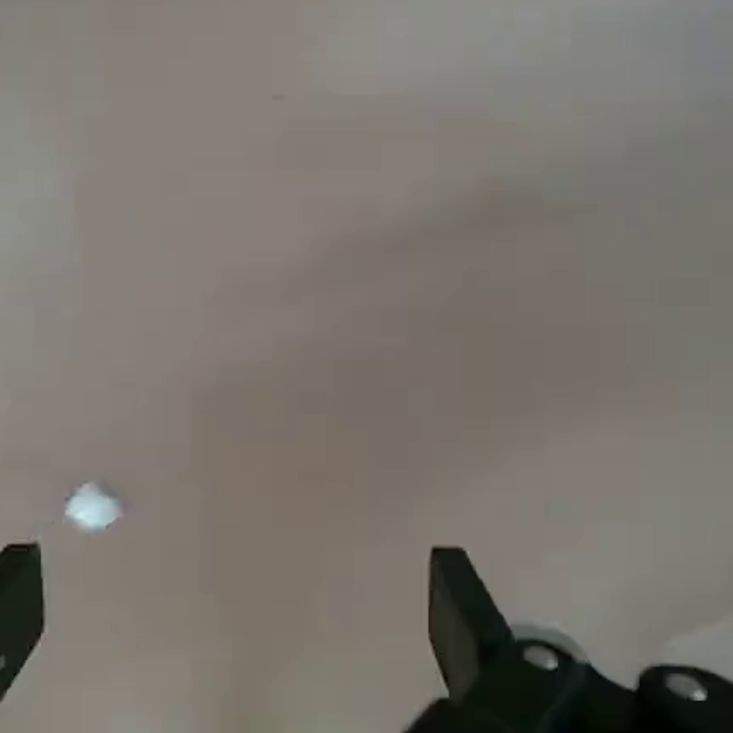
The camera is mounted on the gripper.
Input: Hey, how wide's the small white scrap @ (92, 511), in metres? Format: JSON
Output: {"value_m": 0.035}
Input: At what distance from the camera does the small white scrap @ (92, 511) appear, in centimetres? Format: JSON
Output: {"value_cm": 49.9}
